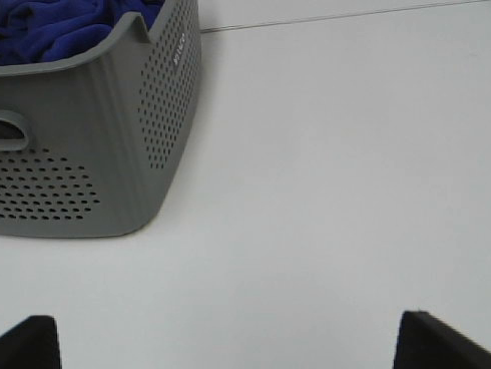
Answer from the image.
Query: Which way, and how far, should the hand shift sideways to be centered on the grey basket at (x=109, y=151)?
Result: left 3.4 inches
Query: For this image, determine the depth of the grey basket at (x=109, y=151).
Result: roughly 15.0 inches
